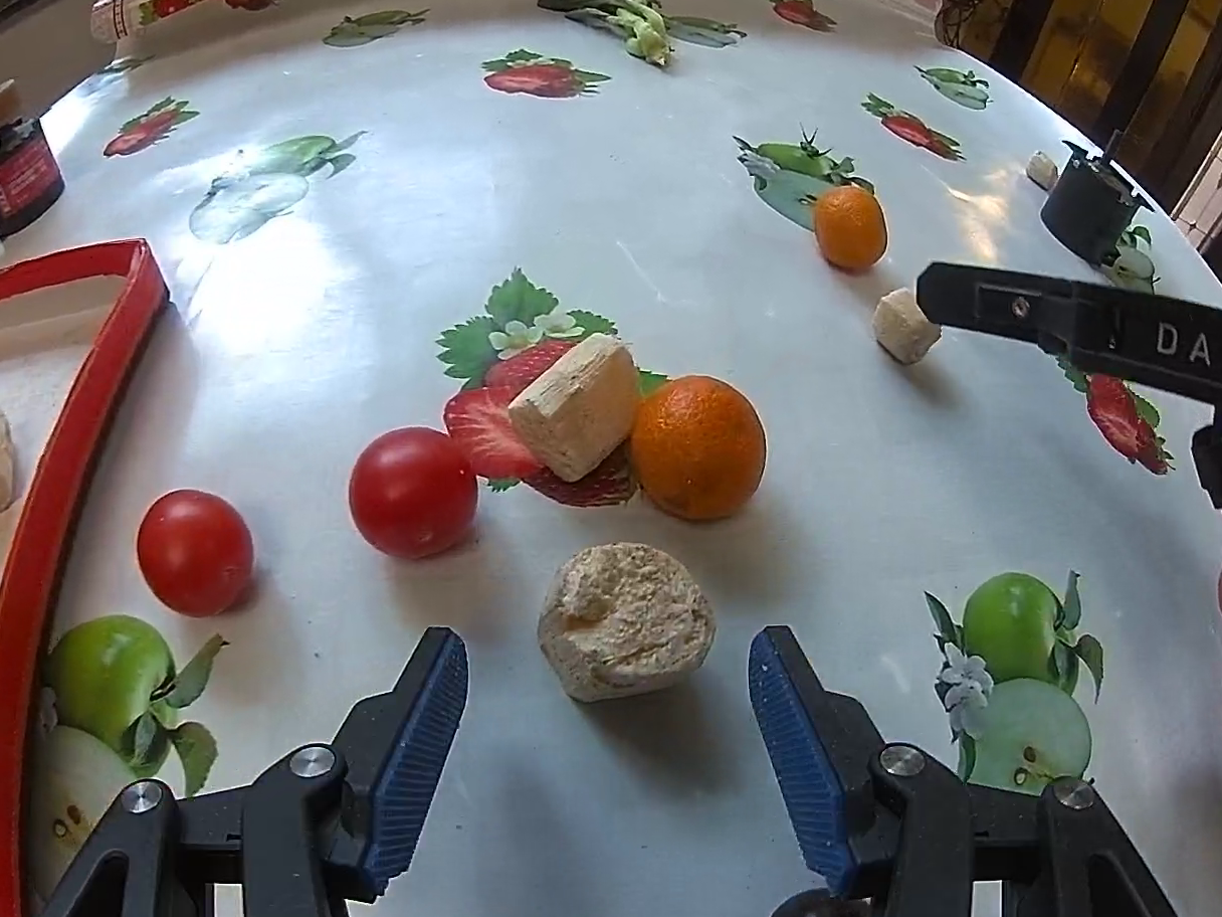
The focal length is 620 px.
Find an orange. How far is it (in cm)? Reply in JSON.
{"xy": [695, 434], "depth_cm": 14.6}
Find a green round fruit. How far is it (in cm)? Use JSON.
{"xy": [1036, 730], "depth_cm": 14.3}
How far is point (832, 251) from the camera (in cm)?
23.4
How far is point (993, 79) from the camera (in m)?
0.438
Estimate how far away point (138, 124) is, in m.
0.286
